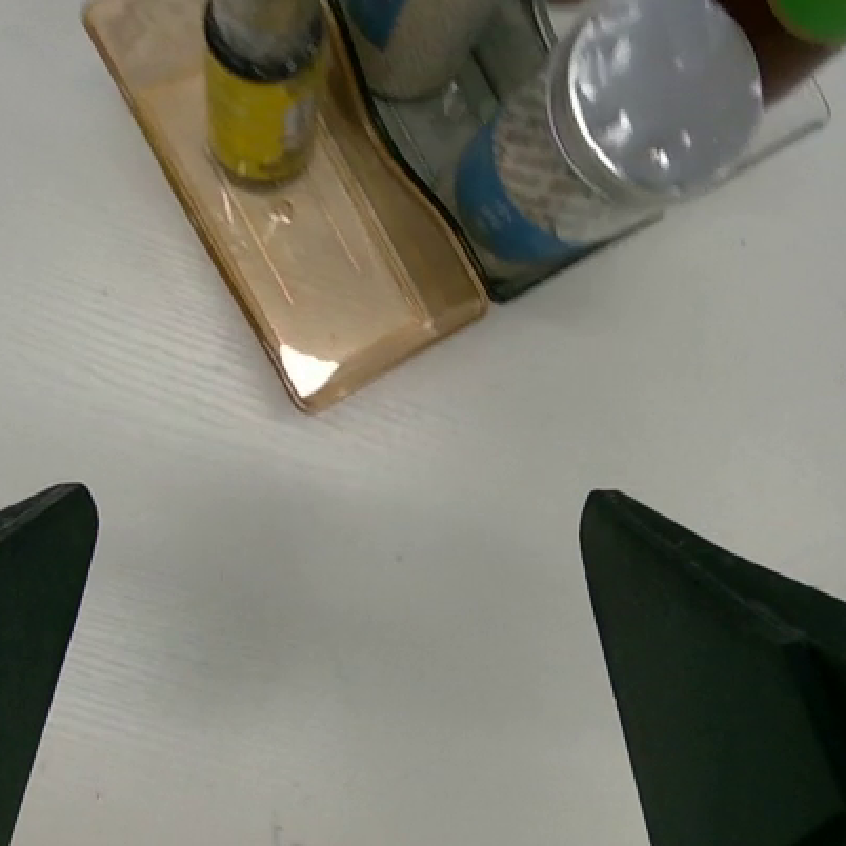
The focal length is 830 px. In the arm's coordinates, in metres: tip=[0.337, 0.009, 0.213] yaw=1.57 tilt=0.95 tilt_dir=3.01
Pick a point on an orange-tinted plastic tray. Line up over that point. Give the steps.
Orange-tinted plastic tray: at (335, 270)
Going straight down, the gripper lands at: (268, 477)
Offset right in the picture ~ 0.027 m
Offset up in the picture ~ 0.088 m
Picture right, in the arm's axes = (cos(yaw), sin(yaw)) = (cos(1.57), sin(1.57)) = (0.001, 1.000)
Picture up, in the arm's axes = (-sin(yaw), cos(yaw)) = (-1.000, 0.001)
Move = offset right * picture right + offset up * picture up = 0.027 * (0.001, 1.000) + 0.088 * (-1.000, 0.001) = (-0.088, 0.027) m
New position = tip + move = (0.337, 0.009) + (-0.088, 0.027) = (0.249, 0.036) m
Length of the move = sqrt((-0.088)**2 + 0.027**2) = 0.092 m
Lined up to begin with (within 0.02 m)? 0.092 >= 0.02, so no
